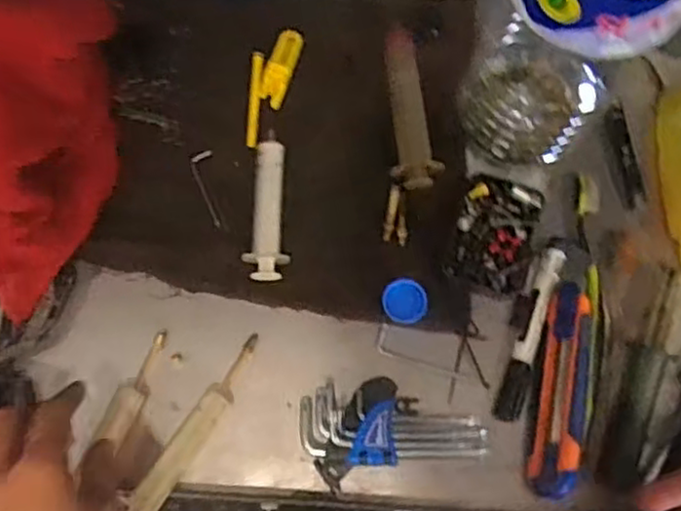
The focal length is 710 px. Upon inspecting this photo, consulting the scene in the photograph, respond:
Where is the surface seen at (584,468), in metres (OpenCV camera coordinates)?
(0.171, 0.149, 0.503)

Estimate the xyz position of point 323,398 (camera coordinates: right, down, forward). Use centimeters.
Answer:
(-1.2, 10.5, 51.9)

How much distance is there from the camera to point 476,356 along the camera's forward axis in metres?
0.526

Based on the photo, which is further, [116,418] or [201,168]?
[201,168]

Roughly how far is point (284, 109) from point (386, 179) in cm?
10.2

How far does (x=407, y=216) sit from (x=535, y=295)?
11.1cm

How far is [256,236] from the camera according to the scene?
0.535m

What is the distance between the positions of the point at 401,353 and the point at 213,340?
0.141 metres

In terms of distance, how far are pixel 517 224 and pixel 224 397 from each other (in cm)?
25.2

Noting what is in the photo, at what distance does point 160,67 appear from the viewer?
574 mm

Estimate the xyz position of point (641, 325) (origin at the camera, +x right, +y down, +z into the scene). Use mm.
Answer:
(219, 51, 525)

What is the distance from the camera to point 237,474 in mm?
505

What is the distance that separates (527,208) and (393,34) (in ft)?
0.581

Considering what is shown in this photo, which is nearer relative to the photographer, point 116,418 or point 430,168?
point 116,418

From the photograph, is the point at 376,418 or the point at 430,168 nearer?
the point at 376,418

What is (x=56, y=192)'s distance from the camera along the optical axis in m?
0.519

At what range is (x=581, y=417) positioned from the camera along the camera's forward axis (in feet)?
1.624

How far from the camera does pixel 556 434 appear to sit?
1.626 ft

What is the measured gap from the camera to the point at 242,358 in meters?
0.525

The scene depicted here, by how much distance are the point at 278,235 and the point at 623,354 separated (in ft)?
0.877

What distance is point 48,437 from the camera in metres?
0.397
